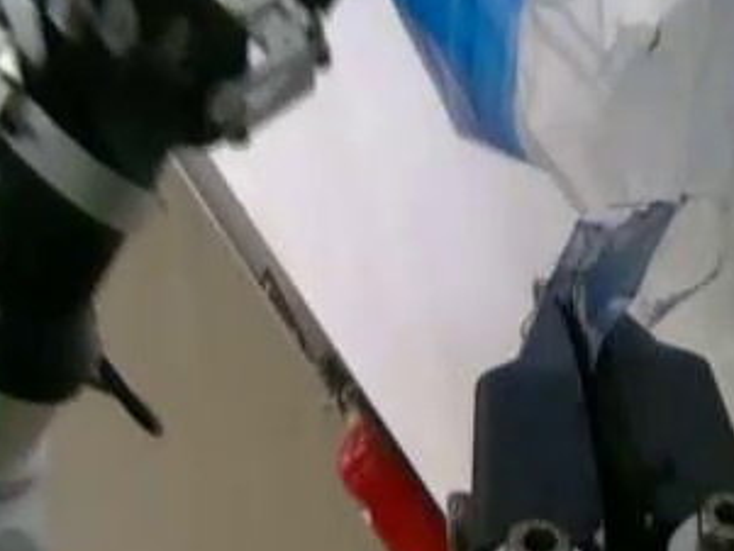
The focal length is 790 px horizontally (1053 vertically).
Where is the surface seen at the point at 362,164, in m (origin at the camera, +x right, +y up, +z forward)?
(-0.002, 0.078, 0.768)

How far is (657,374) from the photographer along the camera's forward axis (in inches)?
4.53

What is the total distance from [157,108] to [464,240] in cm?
44.7

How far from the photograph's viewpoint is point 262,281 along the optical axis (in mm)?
2301

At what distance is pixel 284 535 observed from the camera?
217.2 cm

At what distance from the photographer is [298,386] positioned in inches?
89.54

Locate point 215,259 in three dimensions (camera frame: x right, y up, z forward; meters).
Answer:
(-0.412, 0.029, 2.304)

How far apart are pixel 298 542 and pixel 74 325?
77.49 inches

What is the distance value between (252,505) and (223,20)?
6.496 ft

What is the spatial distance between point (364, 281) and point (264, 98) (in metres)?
0.563

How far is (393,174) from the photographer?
28.77 inches

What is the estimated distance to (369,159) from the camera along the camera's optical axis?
75.1 cm

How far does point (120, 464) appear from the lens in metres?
2.124

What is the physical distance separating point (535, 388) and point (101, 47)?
182 millimetres

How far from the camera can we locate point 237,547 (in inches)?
84.11

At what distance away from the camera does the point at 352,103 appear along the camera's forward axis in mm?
732

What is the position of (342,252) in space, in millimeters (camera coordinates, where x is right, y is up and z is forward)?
(-23, 18, 867)
